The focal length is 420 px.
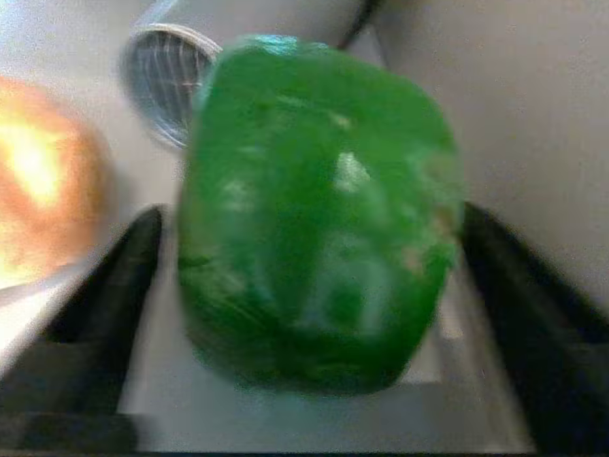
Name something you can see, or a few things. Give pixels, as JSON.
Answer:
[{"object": "glossy green bell pepper", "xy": [314, 214]}]

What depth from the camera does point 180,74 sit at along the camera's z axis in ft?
0.55

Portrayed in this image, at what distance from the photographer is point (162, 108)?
0.592ft

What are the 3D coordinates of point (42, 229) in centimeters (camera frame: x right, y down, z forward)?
(-7.1, 0.0, 11.0)

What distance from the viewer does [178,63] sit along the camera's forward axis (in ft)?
0.54

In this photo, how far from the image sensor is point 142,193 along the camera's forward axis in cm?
18.1

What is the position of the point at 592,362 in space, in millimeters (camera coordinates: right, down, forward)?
(53, 25, 81)

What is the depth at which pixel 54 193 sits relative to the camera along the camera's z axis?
0.11m

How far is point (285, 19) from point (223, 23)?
3.4 cm

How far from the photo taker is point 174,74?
0.552 feet

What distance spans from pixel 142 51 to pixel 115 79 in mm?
82

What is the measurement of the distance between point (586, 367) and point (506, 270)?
0.089 feet

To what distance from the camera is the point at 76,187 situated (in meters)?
0.12

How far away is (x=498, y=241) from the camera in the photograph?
10.9 centimetres
